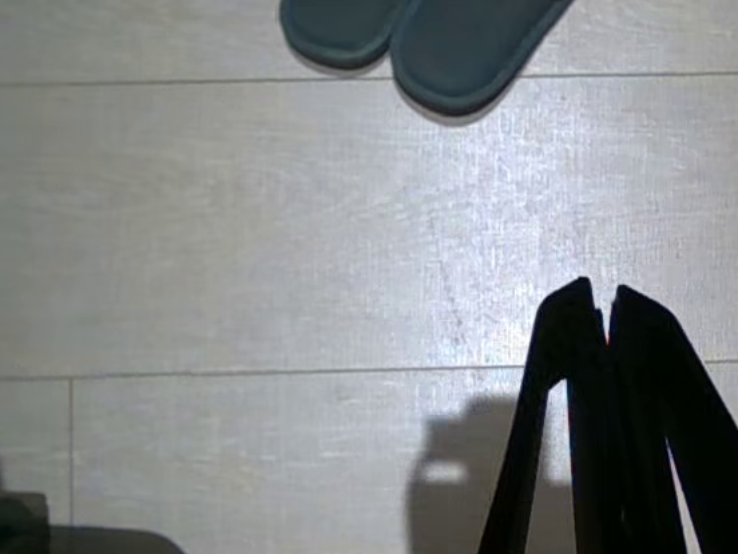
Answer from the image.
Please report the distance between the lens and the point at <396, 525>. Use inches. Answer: Approx. 22.4 in.
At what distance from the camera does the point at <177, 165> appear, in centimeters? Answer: Approx. 61.9 cm.
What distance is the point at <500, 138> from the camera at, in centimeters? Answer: Approx. 58.6 cm.
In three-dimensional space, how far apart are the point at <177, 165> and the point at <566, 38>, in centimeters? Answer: Approx. 27.6 cm.
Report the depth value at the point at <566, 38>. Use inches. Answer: Approx. 23.1 in.
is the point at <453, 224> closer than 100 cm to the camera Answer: Yes.
